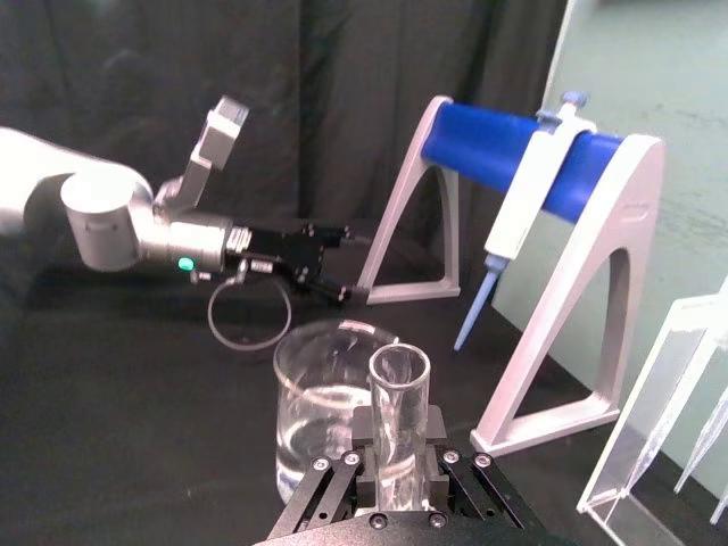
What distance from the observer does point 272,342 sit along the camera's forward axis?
0.469 m

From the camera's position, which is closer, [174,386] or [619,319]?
[619,319]

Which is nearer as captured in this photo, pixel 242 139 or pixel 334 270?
pixel 334 270

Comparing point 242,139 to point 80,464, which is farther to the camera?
point 242,139

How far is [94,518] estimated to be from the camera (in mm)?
309

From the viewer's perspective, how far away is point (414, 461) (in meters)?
0.135

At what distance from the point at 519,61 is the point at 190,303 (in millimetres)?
774

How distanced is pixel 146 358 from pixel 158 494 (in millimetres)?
172

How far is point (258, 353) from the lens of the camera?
0.496 m

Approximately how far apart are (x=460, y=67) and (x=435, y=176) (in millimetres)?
227

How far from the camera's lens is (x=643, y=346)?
0.779m

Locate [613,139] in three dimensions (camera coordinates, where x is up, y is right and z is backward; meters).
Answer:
(0.103, 0.191, -0.340)

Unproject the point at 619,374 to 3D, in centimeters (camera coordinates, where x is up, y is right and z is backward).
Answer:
(-9.7, 24.4, -42.4)

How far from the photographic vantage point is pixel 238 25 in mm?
750

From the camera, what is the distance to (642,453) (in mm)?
320

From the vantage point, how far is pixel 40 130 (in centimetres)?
74.5

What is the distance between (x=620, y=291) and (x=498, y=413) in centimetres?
14.8
